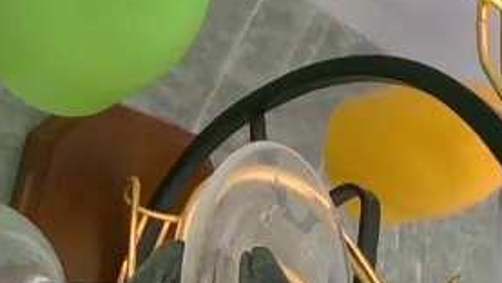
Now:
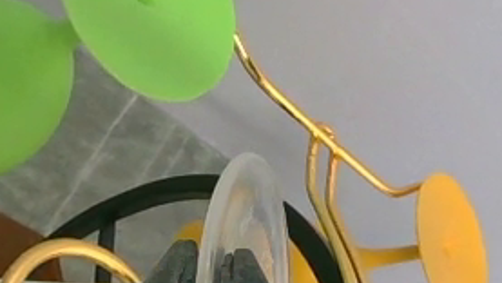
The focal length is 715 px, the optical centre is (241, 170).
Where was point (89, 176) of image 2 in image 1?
[232, 69]
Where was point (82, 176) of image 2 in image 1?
[225, 70]
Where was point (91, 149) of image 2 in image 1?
[232, 41]
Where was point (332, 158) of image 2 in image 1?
out of view
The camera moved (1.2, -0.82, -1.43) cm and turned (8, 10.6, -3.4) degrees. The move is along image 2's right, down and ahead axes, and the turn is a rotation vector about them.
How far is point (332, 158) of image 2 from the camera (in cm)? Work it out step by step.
In image 1: out of view, so can't triangulate
Estimated depth ~ 30.9 cm
